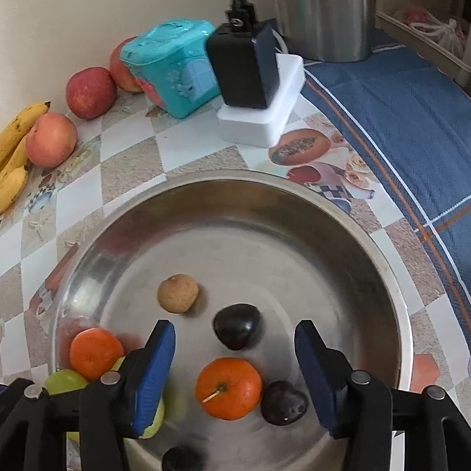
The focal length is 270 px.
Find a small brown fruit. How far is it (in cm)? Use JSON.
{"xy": [179, 291], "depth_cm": 16.2}
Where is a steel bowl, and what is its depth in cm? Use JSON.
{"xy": [257, 239], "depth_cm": 18.0}
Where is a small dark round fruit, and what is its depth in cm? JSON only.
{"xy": [181, 465], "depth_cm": 12.6}
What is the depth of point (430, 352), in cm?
13.0
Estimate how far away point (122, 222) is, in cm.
18.1
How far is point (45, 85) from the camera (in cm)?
28.1
